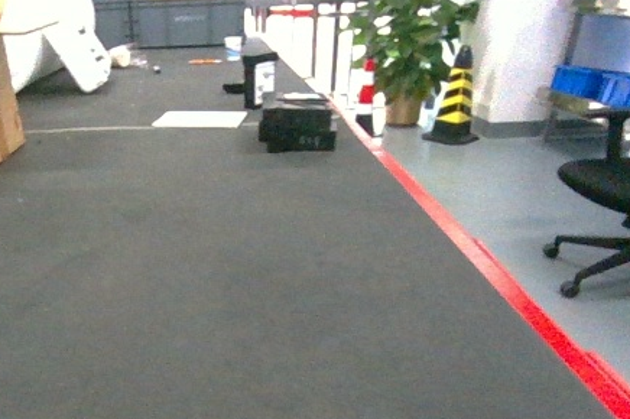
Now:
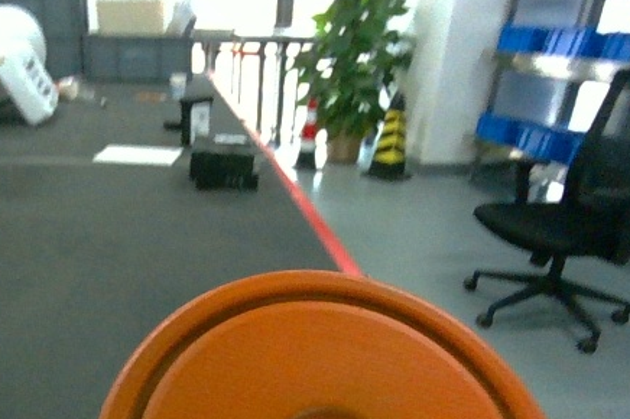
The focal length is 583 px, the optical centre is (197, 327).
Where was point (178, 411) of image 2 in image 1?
moved
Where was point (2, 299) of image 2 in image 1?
[72, 273]
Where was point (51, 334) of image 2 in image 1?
[129, 309]
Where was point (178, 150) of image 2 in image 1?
[242, 113]
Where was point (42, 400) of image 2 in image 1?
[128, 384]
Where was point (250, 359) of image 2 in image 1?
moved
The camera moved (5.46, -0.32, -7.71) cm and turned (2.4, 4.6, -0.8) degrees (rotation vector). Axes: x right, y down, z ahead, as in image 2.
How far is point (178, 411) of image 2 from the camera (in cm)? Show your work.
Match in image 1: it moved, so can't triangulate
Depth by eye ≈ 6.8 cm
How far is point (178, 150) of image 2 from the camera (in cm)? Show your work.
Match in image 1: (242, 113)
Lens distortion: small
Without the rotation = (242, 113) rotated by (-2.4, -4.6, 0.8) degrees = (198, 141)
Disparity in x = 198 - 178 = 20 px
Pixels from centre = 198 - 197 = 1 px
Depth = (focal length * move right - pixels from centre * move ahead) / disparity = (583 * 5.46 - 1 * (-7.71)) / 20 = (3183.18 - (-7.71)) / 20 = 3190.89 / 20 = 159.5 cm
